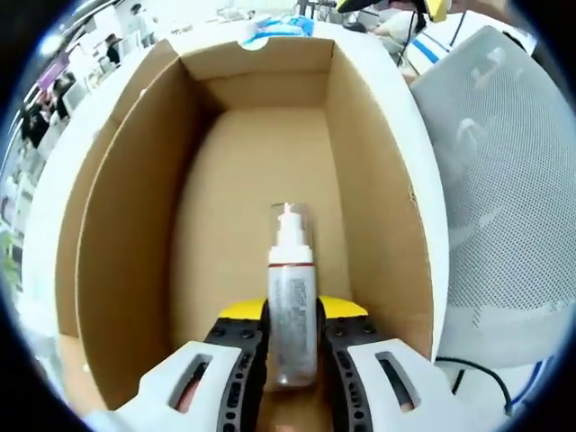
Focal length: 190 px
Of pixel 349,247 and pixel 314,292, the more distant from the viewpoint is pixel 349,247.
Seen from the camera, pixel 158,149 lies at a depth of 12.0 centimetres.
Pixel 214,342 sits 6.1 centimetres from the camera.
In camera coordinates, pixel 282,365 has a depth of 8.6 centimetres.
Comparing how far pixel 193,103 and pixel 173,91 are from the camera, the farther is pixel 193,103.
